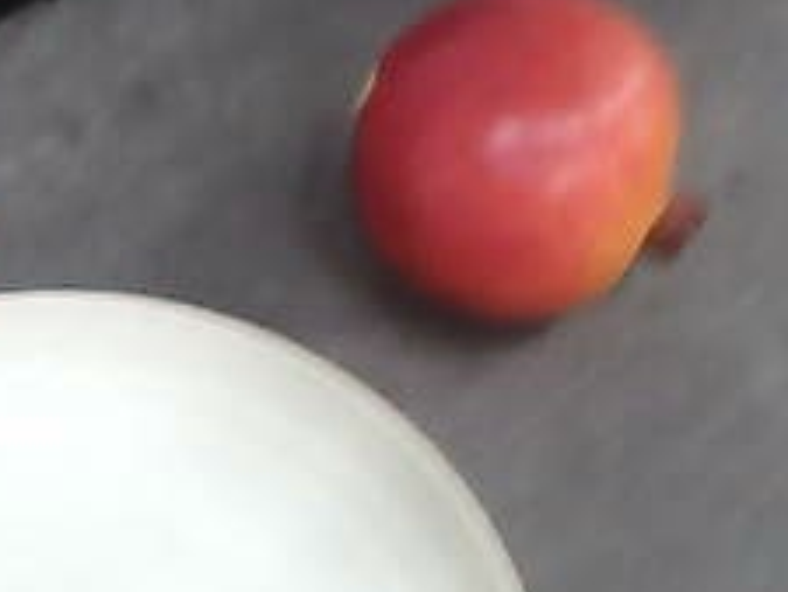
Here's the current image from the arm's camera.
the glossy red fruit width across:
84 millimeters
